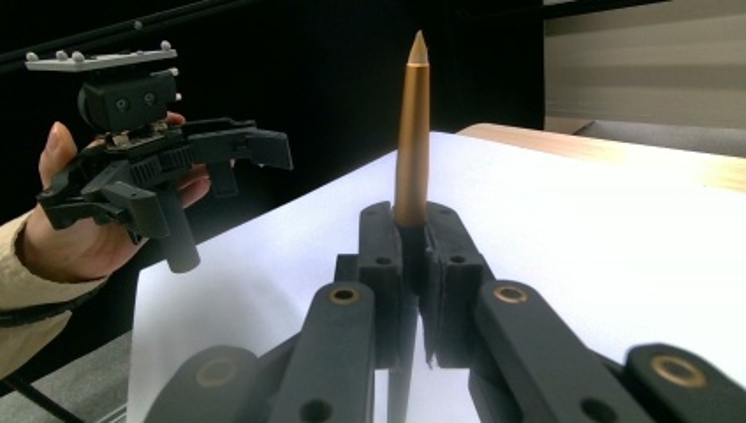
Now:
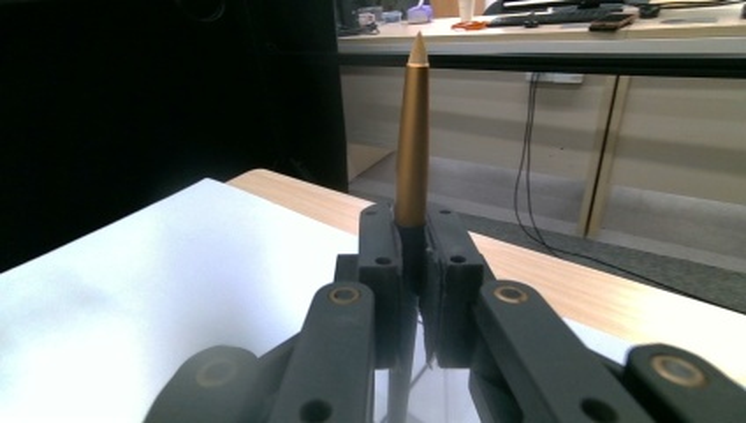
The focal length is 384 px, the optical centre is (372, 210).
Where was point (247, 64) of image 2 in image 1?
[437, 36]
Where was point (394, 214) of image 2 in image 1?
on the gripper
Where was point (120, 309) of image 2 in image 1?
hidden
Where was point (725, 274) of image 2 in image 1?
out of view
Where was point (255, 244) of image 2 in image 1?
[517, 185]
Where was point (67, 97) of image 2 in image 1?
[292, 77]
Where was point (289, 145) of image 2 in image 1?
[476, 118]
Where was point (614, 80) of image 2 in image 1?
out of view
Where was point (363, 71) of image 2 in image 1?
[563, 30]
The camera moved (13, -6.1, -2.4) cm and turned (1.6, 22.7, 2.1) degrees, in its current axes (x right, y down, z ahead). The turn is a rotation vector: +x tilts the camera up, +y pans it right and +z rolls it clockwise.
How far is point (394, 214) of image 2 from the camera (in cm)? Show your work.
Match in image 1: it moves with the camera, so can't triangulate
Depth by eye ≈ 10.3 cm
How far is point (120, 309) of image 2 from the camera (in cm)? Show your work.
Match in image 1: hidden, so can't triangulate
Depth by eye ≈ 40.5 cm
